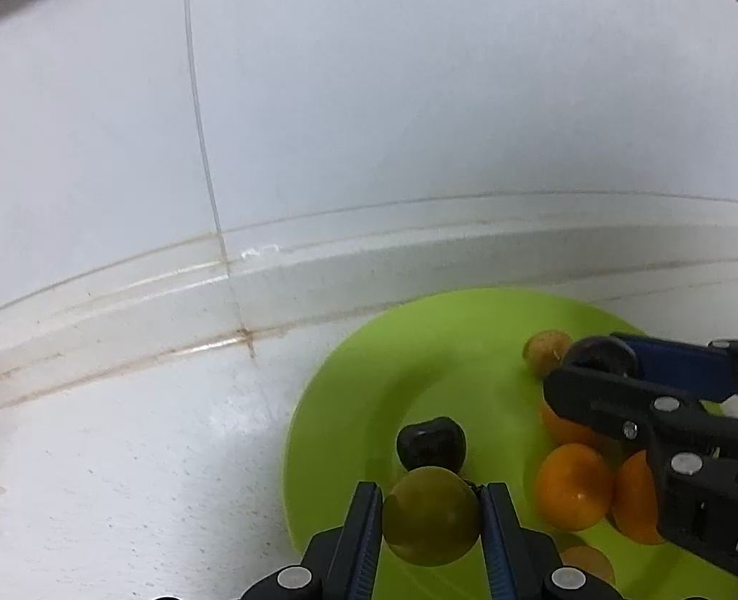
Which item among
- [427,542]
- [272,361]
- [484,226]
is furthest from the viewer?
[484,226]

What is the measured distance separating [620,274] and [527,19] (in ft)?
0.678

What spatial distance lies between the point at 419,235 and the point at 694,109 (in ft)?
0.764

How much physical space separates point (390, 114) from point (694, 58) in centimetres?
22.2

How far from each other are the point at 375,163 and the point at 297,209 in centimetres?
4.8

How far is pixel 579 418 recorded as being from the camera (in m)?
0.122

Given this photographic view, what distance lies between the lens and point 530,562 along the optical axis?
0.070 metres

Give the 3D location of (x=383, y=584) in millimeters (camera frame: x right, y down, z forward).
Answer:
(2, 98, 131)

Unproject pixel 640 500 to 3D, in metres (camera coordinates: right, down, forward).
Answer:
(0.099, 0.071, 0.128)

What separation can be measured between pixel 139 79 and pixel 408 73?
0.425ft

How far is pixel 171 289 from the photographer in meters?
0.229

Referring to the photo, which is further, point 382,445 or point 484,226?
point 484,226

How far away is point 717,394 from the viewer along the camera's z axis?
11.1 cm

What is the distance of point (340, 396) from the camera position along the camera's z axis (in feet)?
0.642

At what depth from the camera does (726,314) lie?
0.880 ft

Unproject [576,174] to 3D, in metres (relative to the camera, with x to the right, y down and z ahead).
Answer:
(0.133, -0.088, 0.264)

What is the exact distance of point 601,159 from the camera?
0.847ft

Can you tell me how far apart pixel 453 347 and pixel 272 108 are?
15.3 centimetres

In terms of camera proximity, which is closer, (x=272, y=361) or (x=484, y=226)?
(x=272, y=361)

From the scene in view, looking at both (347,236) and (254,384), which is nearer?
(254,384)

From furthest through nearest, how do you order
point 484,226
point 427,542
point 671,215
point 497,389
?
point 671,215
point 484,226
point 497,389
point 427,542

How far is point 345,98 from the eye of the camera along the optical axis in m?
0.205

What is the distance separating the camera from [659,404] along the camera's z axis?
3.60 inches
